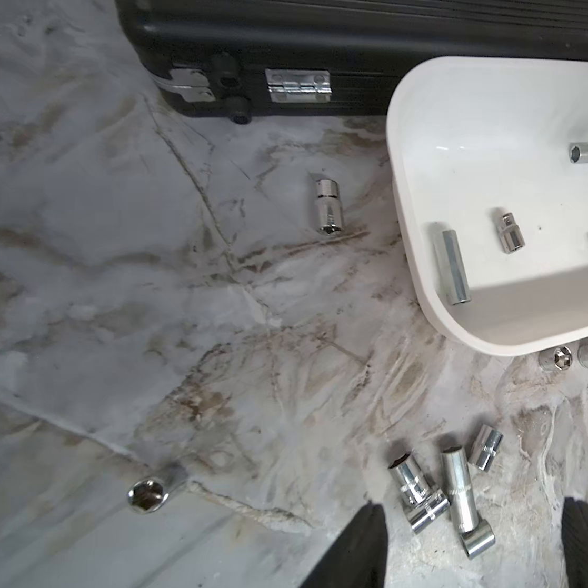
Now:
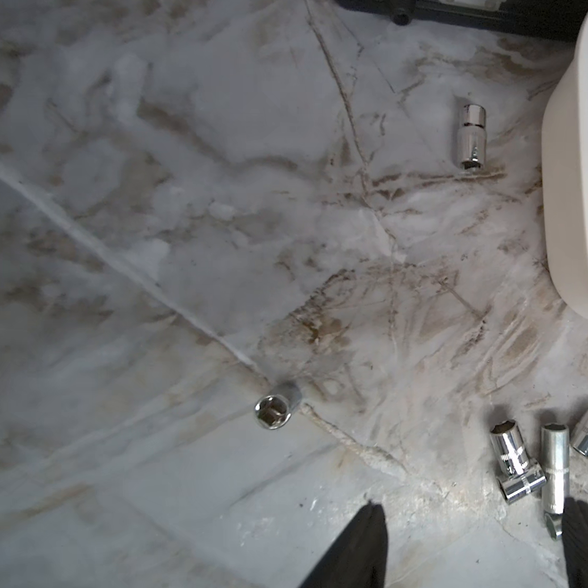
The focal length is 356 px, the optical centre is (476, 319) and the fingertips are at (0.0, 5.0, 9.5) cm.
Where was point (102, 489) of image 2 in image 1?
out of view
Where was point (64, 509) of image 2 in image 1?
out of view
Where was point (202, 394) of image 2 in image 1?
[76, 495]
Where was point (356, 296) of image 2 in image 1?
[235, 367]
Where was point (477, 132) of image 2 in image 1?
[331, 202]
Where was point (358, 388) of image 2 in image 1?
[248, 454]
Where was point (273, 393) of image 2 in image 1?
[149, 477]
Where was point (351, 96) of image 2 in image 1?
[207, 188]
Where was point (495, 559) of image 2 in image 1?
out of view
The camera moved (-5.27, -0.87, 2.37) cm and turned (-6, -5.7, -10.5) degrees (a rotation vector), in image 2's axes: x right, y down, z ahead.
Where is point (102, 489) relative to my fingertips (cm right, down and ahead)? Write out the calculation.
Match in image 1: out of view, so can't triangulate
Depth ≈ 16.5 cm
Right of the camera ≈ -17.4 cm
Down from the camera ≈ 7.4 cm
From the fingertips = (right, down, depth) − fingertips = (-17.4, 7.4, 16.5) − (0.0, 5.0, 9.5) = (-17.4, 2.4, 7.0) cm
Between the fingers? no
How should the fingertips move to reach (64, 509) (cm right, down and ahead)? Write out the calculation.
Match in image 1: out of view, so can't triangulate
Depth ≈ 16.1 cm
Right of the camera ≈ -18.8 cm
Down from the camera ≈ 8.1 cm
From the fingertips = (right, down, depth) − fingertips = (-18.8, 8.1, 16.1) − (0.0, 5.0, 9.5) = (-18.8, 3.1, 6.6) cm
Between the fingers? no
